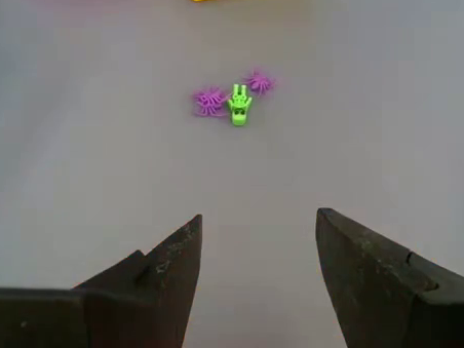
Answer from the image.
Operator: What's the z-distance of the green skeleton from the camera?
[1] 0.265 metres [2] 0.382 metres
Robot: 1
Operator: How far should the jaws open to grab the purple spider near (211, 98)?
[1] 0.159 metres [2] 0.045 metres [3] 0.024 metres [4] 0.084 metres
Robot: 3
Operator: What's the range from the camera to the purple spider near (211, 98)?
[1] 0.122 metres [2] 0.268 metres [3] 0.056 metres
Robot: 2
